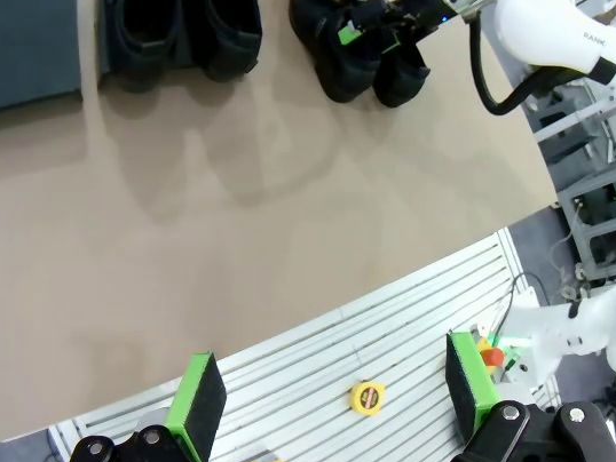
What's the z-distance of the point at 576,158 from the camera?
Approximately 260.8 centimetres.
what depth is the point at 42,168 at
That's 44.5 centimetres.
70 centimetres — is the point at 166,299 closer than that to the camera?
yep
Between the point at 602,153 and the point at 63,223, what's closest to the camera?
The closer one is the point at 63,223.
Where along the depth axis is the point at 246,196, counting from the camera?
55.6 centimetres, roughly.
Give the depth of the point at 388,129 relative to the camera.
Somewhere near 69.3 centimetres.
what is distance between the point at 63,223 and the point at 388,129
My estimate is 52.7 centimetres.
